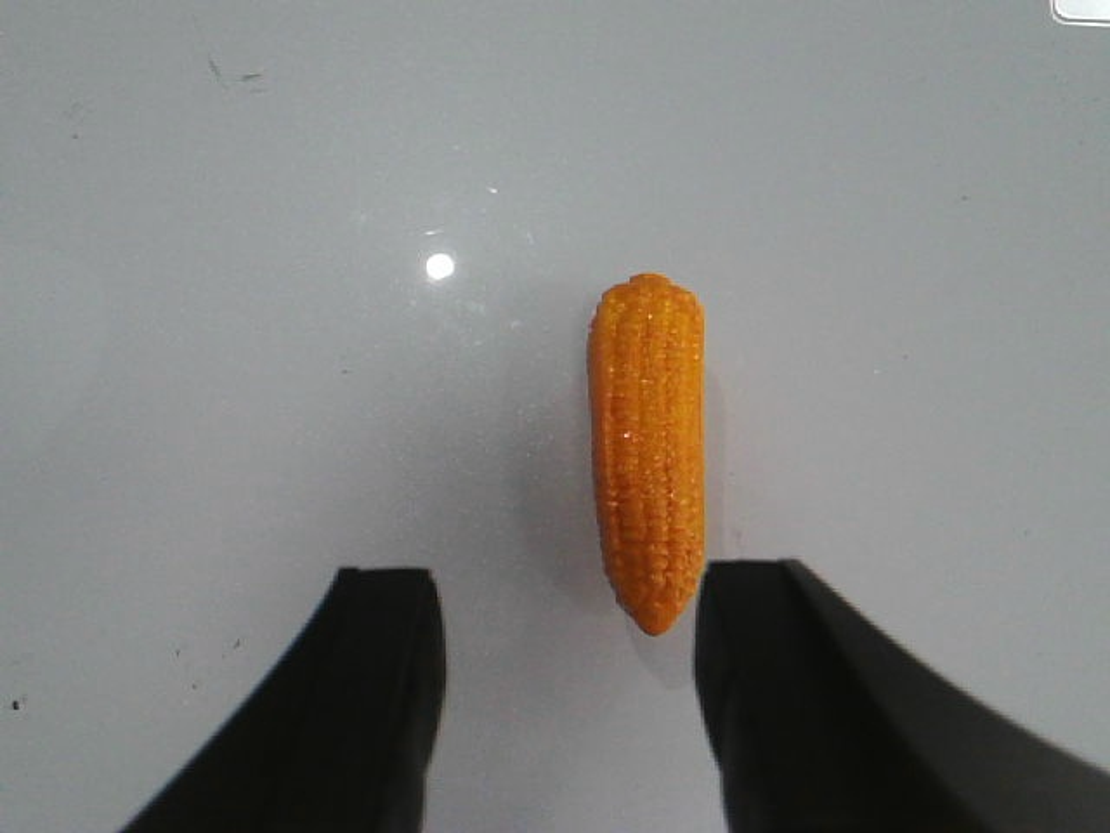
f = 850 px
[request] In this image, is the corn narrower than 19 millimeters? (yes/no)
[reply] no
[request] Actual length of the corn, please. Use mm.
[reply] roughly 136 millimeters
